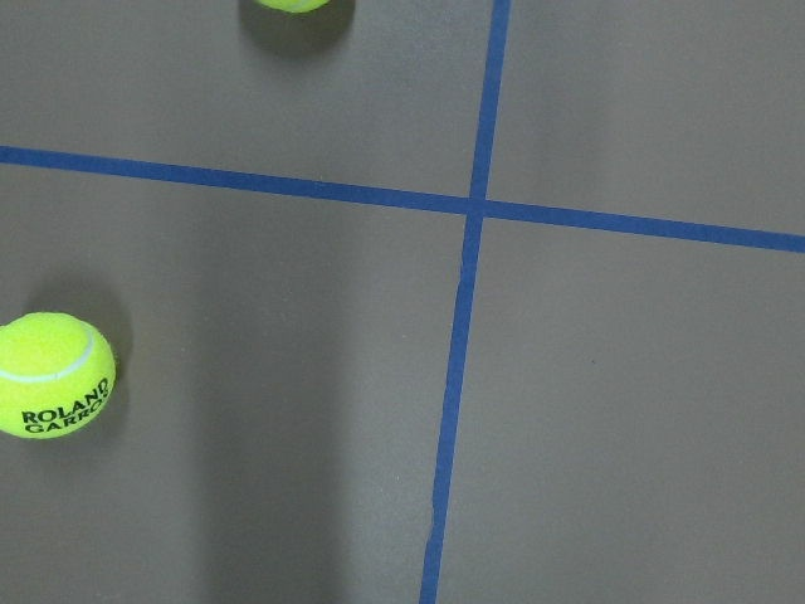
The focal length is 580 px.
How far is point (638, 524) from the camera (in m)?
0.359
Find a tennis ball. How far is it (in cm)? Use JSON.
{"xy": [57, 359], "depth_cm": 29.8}
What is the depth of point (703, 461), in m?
0.357
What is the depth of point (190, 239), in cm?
34.9
